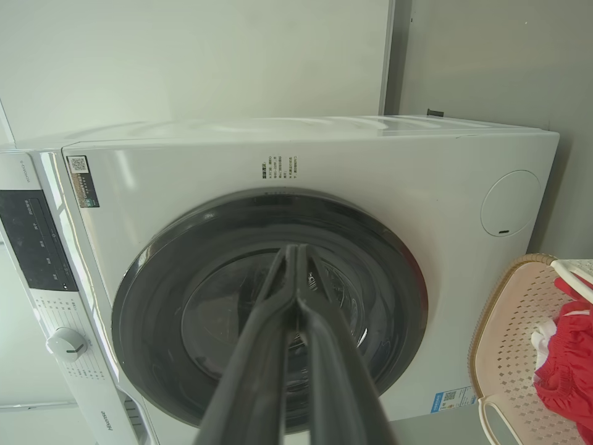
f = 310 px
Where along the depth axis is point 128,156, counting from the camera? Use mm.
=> I'd say 390 mm.
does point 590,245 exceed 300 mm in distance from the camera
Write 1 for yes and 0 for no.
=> 1
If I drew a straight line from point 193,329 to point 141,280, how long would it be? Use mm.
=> They're about 128 mm apart.
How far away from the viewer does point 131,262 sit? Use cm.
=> The depth is 43.7 cm.
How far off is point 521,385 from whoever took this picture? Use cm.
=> I'd estimate 45.7 cm.
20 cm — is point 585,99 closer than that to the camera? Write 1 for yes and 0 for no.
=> 0
